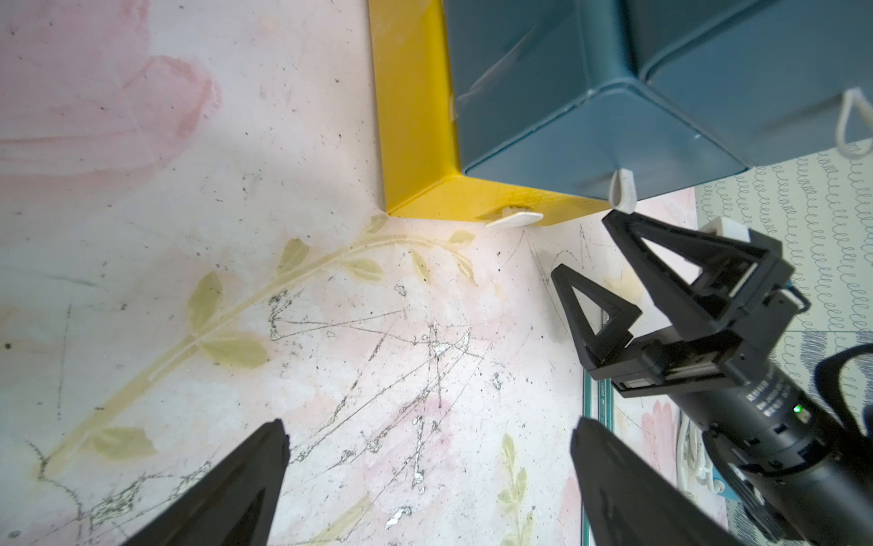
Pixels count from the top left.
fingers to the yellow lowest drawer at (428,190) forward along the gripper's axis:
0.101 m
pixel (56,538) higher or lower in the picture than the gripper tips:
lower
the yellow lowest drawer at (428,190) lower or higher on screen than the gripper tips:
higher
